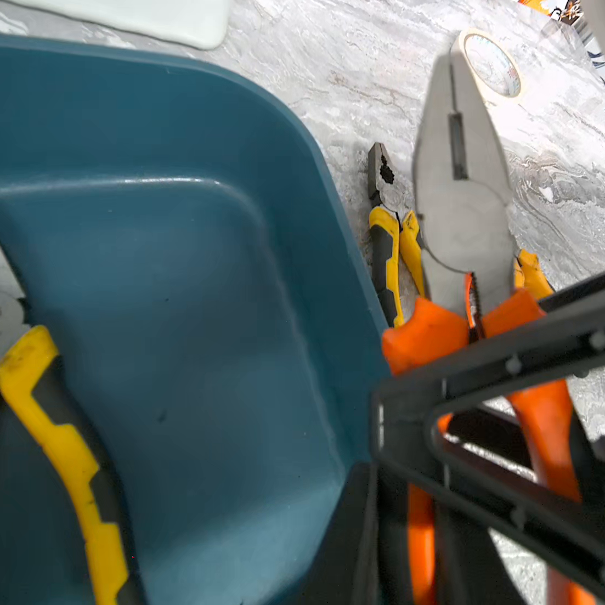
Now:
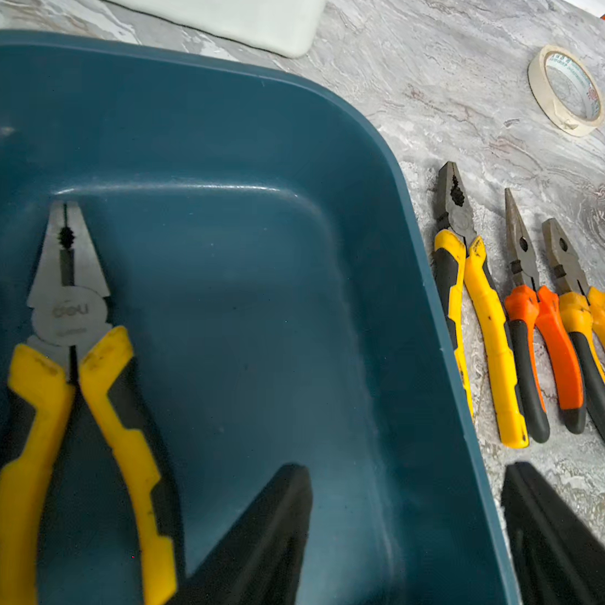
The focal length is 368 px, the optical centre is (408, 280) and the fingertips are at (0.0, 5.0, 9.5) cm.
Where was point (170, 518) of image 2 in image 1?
[114, 506]
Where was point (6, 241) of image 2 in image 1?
out of view
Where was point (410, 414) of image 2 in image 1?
[351, 381]
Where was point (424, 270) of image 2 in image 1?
[352, 248]
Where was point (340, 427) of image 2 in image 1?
[287, 403]
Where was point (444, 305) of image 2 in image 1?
[377, 279]
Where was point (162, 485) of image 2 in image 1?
[101, 475]
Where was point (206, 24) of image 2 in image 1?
[107, 18]
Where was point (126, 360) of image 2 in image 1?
[50, 359]
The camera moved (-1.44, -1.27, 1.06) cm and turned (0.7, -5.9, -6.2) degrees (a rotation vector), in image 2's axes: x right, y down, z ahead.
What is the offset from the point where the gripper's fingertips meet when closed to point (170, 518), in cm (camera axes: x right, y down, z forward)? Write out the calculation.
Same point in image 1: (114, 506)
Lens distortion: small
Corrected for the turn = (114, 506) rotated by (-0.7, 5.9, 6.2) degrees = (149, 466)
Shift in y = 466 − 518 = -52 px
Pixels from centre = 466 − 280 = 186 px
Depth = (focal length × move down − pixels from centre × move ahead) / shift = (368 × (-1.27) − 186 × 1.06) / (-52) = (-467.36 − 197.16) / (-52) = -664.52 / (-52) = 12.8 cm
Right of the camera ≈ -8.3 cm
Down from the camera ≈ 7.8 cm
From the fingertips = (right, down, depth) − fingertips = (-8.3, 7.8, 12.8) − (0.0, 5.0, 9.5) = (-8.3, 2.8, 3.3) cm
Is that point where the fingertips would close? no
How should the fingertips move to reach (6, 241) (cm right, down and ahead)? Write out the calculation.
Same point in image 1: out of view, so can't triangulate
Depth ≈ 14.0 cm
Right of the camera = (x − centre x) × depth / focal length = (6 − 408) × 14.0 / 368 = -15.3 cm
Down from the camera = (y − centre y) × depth / focal length = (241 − 280) × 14.0 / 368 = -1.5 cm
From the fingertips = (right, down, depth) − fingertips = (-15.3, -1.5, 14.0) − (0.0, 5.0, 9.5) = (-15.3, -6.5, 4.5) cm
Is that point where the fingertips would close? no
